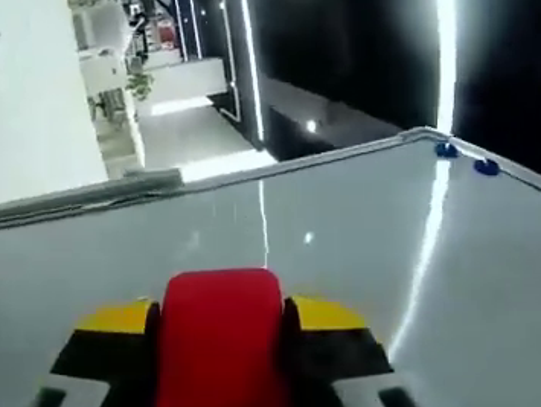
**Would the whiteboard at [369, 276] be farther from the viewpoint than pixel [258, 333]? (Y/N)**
Y

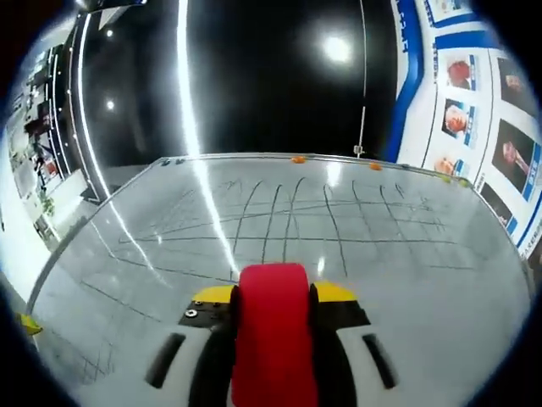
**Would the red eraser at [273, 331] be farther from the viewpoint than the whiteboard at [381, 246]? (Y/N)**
N

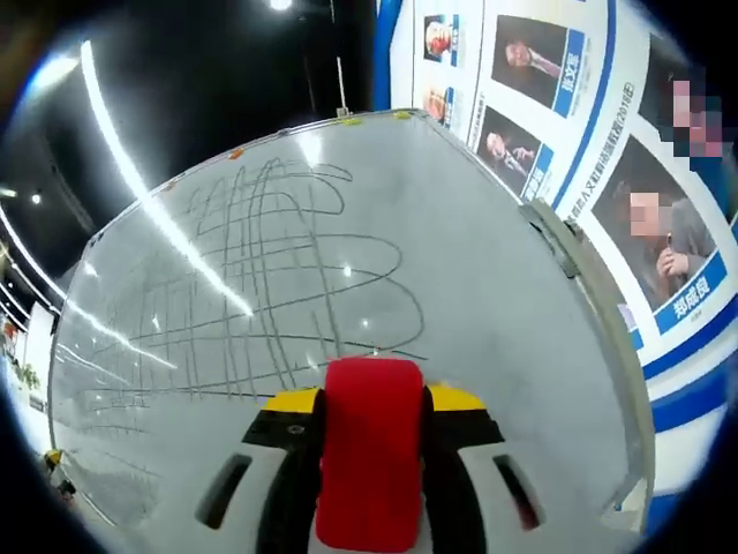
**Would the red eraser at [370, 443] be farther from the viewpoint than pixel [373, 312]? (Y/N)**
N

